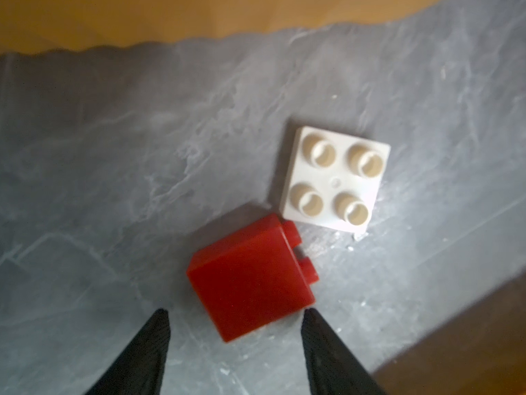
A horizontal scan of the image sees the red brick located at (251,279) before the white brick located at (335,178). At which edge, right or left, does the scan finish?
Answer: right
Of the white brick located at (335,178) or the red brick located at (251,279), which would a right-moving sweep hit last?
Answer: the white brick
